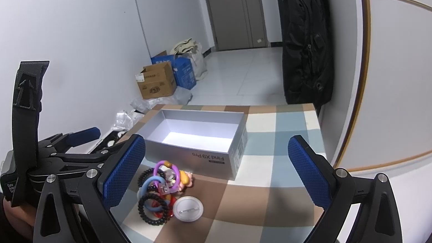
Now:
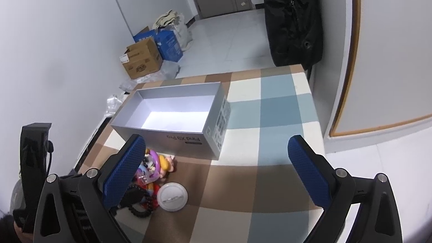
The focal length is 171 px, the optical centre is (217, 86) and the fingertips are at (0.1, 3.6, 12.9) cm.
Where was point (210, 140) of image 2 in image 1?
[232, 161]
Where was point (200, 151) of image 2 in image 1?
[219, 170]
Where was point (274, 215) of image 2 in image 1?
[283, 230]
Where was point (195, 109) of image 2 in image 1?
[216, 134]
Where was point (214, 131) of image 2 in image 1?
[235, 154]
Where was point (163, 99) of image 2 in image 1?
[185, 121]
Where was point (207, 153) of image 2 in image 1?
[226, 173]
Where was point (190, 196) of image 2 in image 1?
[205, 210]
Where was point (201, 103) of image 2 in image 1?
[223, 129]
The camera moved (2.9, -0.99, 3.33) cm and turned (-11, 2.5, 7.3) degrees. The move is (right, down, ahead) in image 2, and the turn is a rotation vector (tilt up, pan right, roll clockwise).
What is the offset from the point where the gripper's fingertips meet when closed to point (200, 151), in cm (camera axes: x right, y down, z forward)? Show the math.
Match in image 1: (219, 170)
Lens distortion: too large to triangulate
Estimated depth ~ 21.4 cm
Right of the camera ~ -2.3 cm
Down from the camera ~ 8.6 cm
Offset = (right, down, depth) - fingertips = (-2.3, 8.6, 21.4) - (0.1, 3.6, 12.9) = (-2.4, 5.0, 8.5) cm
Between the fingers? no
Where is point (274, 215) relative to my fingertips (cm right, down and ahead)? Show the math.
Match in image 1: (283, 230)
Lens distortion: too large to triangulate
Estimated depth ~ 13.8 cm
Right of the camera ~ 6.2 cm
Down from the camera ~ 14.0 cm
Offset = (right, down, depth) - fingertips = (6.2, 14.0, 13.8) - (0.1, 3.6, 12.9) = (6.1, 10.4, 0.9) cm
Between the fingers? no
